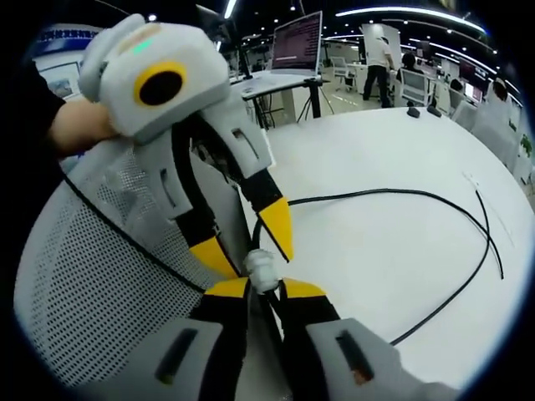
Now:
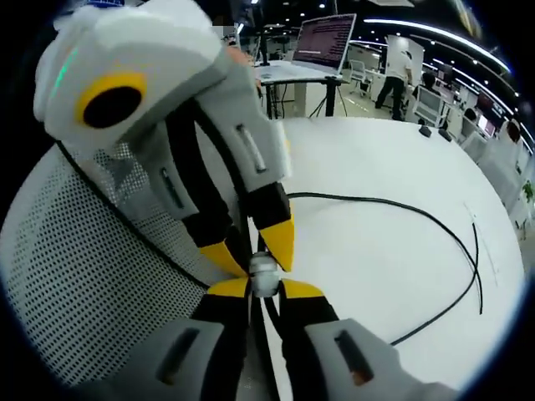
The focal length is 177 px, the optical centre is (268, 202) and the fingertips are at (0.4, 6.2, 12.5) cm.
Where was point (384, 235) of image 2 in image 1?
[386, 223]
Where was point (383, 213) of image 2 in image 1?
[383, 202]
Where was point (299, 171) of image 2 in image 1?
[293, 177]
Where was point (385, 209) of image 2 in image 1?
[384, 198]
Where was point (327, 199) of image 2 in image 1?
[324, 199]
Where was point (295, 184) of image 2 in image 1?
[291, 190]
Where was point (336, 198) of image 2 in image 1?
[333, 197]
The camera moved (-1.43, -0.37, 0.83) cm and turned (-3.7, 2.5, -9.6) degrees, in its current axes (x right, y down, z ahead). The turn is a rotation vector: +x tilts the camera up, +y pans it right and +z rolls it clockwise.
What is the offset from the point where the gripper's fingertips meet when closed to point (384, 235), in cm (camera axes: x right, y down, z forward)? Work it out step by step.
Same point in image 1: (386, 223)
Lens distortion: large, but it mostly cancels out here
Corrected for the turn = (386, 223) rotated by (3.7, -2.5, 9.6) degrees = (370, 229)
Disparity in x = 370 - 384 = -14 px
Pixels from centre = 370 - 268 = 102 px
Depth = (focal length · move right - pixels from centre · move ahead) / disparity = (177 · (-1.43) - 102 · 0.83) / (-14) = (-253.11 - 84.66) / (-14) = -337.77 / (-14) = 24.1 cm
Right of the camera ≈ 18.9 cm
Down from the camera ≈ 5.4 cm
From the fingertips = (right, down, depth) - fingertips = (18.9, 5.4, 24.1) - (0.4, 6.2, 12.5) = (18.5, -0.8, 11.6) cm
Between the fingers? no
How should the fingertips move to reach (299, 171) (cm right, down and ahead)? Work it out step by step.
Same point in image 1: (293, 177)
Lens distortion: small
Corrected for the turn = (293, 177) rotated by (3.7, -2.5, 9.6) degrees = (290, 169)
Disparity in x = 290 - 299 = -9 px, too small to triangulate
Depth ≈ 33.6 cm
Right of the camera ≈ 6.1 cm
Down from the camera ≈ -5.9 cm
From the fingertips = (right, down, depth) - fingertips = (6.1, -5.9, 33.6) - (0.4, 6.2, 12.5) = (5.7, -12.1, 21.1) cm
Between the fingers? no
